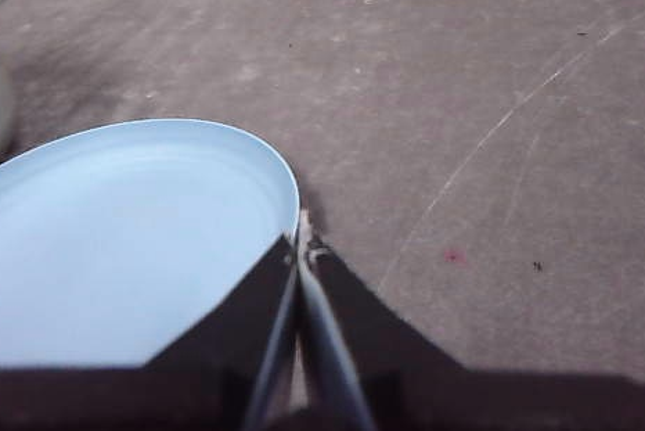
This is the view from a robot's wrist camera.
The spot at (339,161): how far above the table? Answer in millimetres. 0
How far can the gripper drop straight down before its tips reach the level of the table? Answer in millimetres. 122
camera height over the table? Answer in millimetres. 215
